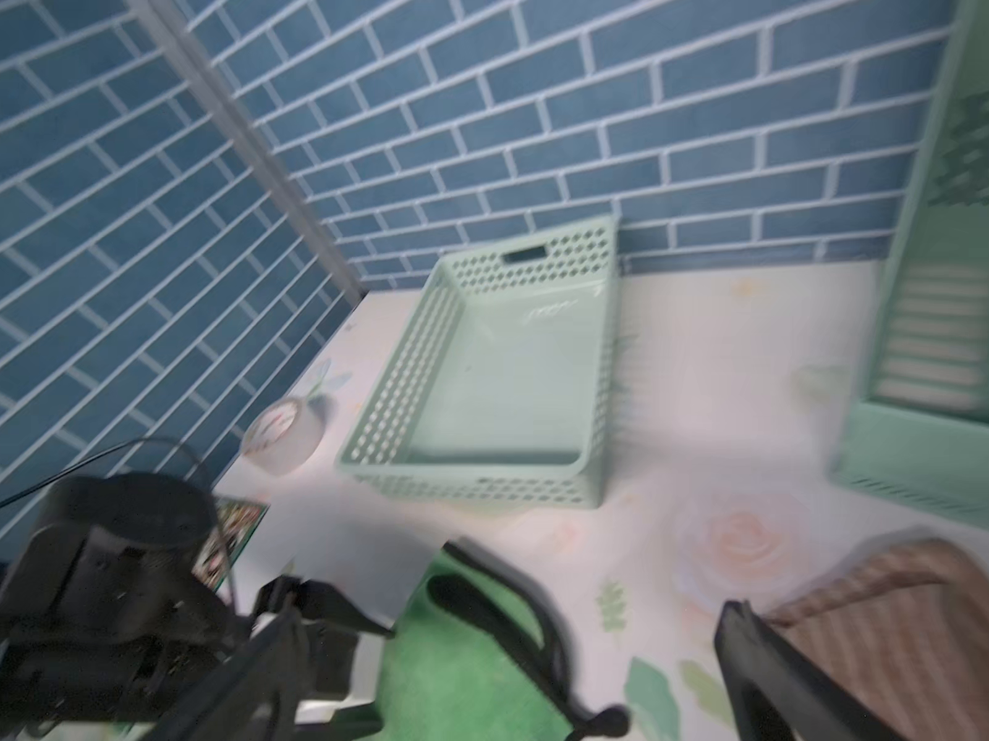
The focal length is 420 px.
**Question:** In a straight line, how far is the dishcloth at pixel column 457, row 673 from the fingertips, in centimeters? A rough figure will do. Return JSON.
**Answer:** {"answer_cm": 29}

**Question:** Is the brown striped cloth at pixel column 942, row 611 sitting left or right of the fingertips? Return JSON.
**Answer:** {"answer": "right"}

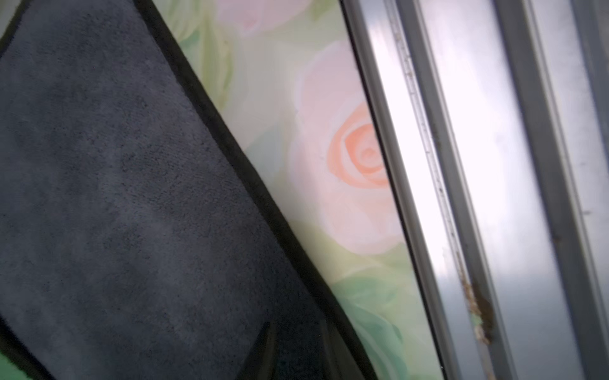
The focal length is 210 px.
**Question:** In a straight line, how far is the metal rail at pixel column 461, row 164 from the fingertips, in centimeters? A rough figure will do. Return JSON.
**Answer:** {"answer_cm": 9}

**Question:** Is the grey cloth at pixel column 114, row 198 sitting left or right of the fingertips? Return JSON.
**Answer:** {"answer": "left"}

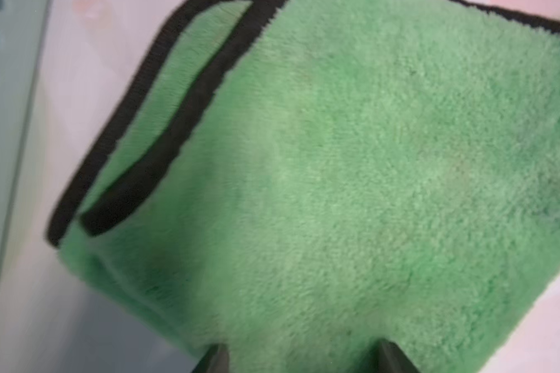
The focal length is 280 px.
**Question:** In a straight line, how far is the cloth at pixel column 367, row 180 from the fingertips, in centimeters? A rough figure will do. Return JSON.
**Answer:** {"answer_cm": 6}

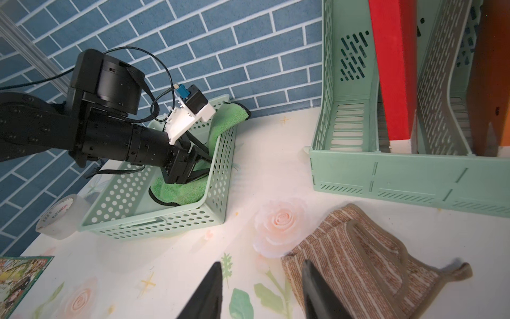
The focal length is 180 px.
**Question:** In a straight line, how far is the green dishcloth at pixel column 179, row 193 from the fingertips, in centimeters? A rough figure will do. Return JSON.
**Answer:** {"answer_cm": 34}

